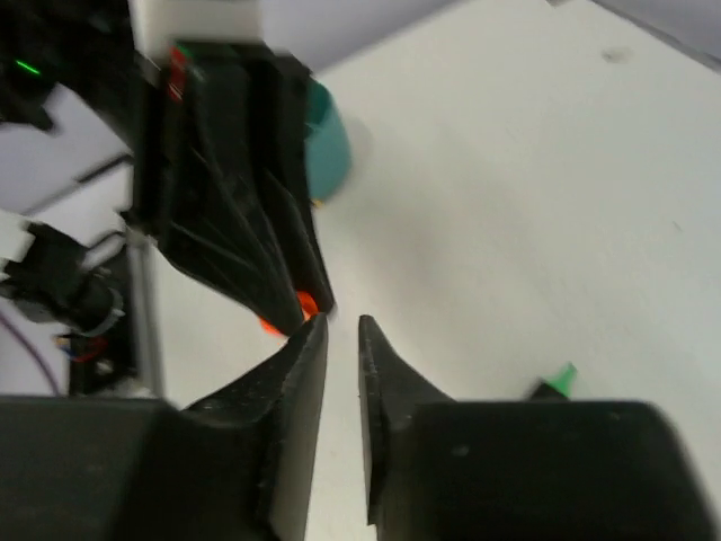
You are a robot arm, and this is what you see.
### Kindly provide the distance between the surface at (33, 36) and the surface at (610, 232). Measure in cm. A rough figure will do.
Approximately 46 cm.

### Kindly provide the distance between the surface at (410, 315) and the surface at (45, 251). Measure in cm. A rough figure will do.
Approximately 38 cm.

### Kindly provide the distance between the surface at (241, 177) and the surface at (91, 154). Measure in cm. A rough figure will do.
Approximately 69 cm.

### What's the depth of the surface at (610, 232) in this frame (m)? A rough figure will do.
Approximately 0.42 m.

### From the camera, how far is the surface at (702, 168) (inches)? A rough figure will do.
Approximately 17 in.

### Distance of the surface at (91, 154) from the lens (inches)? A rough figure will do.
Approximately 29 in.

